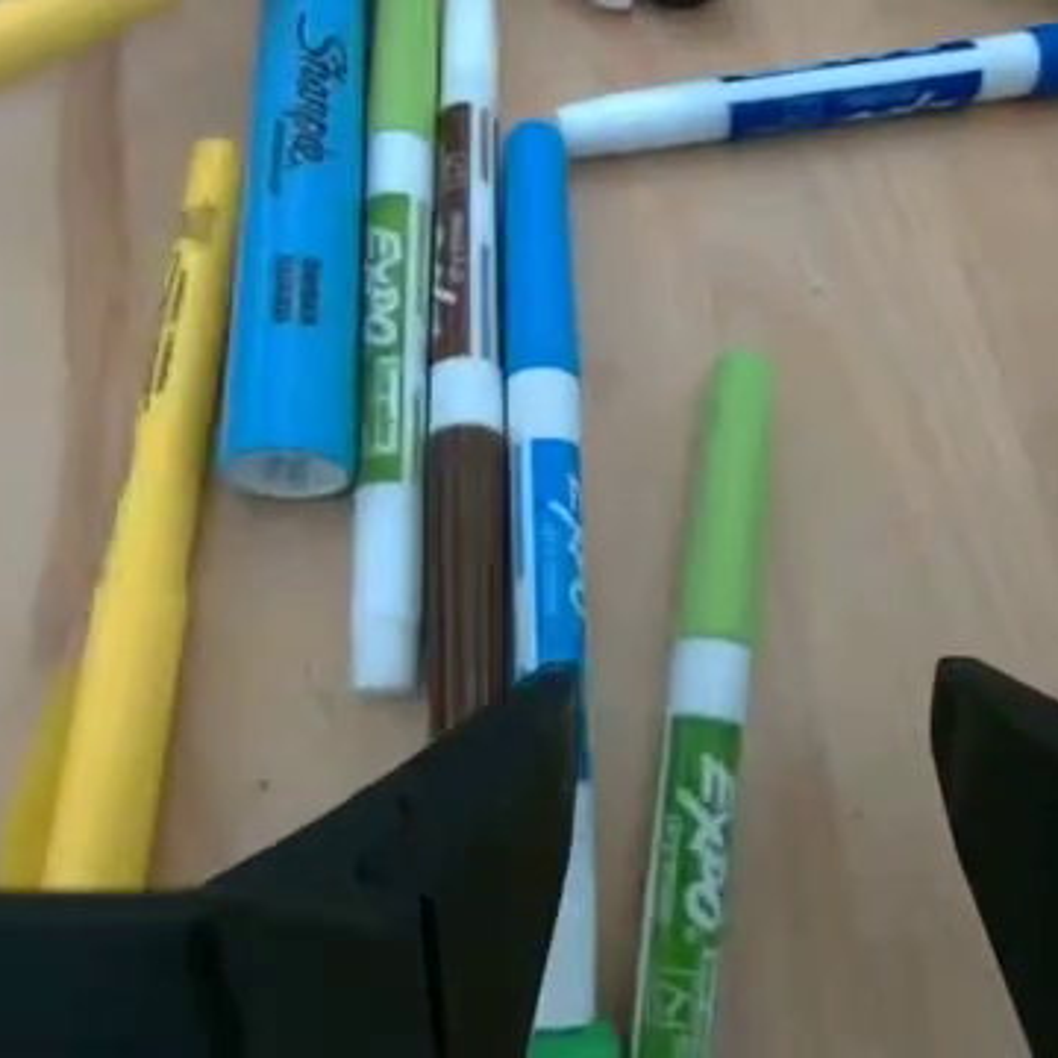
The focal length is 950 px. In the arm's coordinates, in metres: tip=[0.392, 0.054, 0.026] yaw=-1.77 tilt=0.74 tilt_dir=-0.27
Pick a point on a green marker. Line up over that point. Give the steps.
Green marker: at (709, 677)
Where the gripper would land: (723, 726)
Offset right in the image ≈ -0.002 m
Offset up in the image ≈ 0.007 m
Image right, in the arm's axes = (cos(yaw), sin(yaw)) = (cos(-1.77), sin(-1.77)) = (-0.198, -0.980)
Image up, in the arm's axes = (-sin(yaw), cos(yaw)) = (0.980, -0.198)
Move = offset right · image right + offset up · image up = -0.002 · (-0.198, -0.980) + 0.007 · (0.980, -0.198) = (0.007, 0.001) m
Goal = tip + move = (0.392, 0.054) + (0.007, 0.001) = (0.399, 0.055) m
Distance to move = √(0.007² + 0.001²) = 0.007 m
Lined up to begin with (within 0.02 m)? 0.007 < 0.02, so yes
